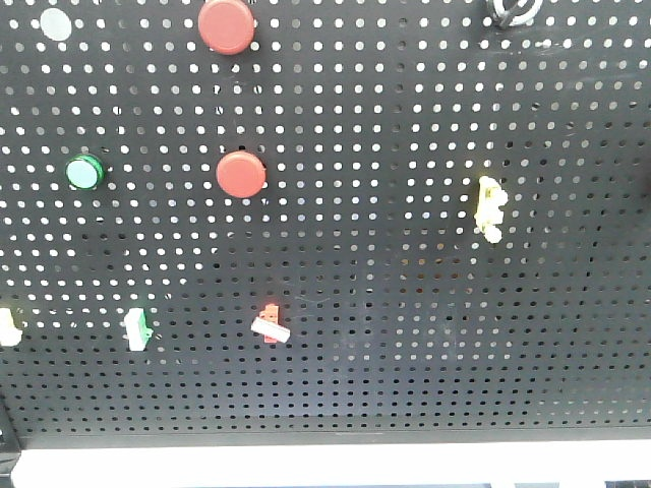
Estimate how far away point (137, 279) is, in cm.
46.3
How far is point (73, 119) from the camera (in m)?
0.40
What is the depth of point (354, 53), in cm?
38.2
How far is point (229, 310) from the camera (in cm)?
48.0
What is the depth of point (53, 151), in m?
0.41
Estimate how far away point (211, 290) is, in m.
0.47
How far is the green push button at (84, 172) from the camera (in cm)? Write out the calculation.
Edge pixels: (84, 156), (84, 189)
True span: about 2.7 cm
Span in pixels = 189 - 156 = 33 px
Focal length: about 500 px
Distance from the camera = focal length * true span / span in pixels = 500 * 2.7 / 33 = 40.9 cm
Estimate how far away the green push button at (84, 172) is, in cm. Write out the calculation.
Edge pixels: (64, 172), (105, 172)
True span: about 3.3 cm
Span in pixels = 105 - 64 = 41 px
Distance from the camera = focal length * true span / span in pixels = 500 * 3.3 / 41 = 40.2 cm
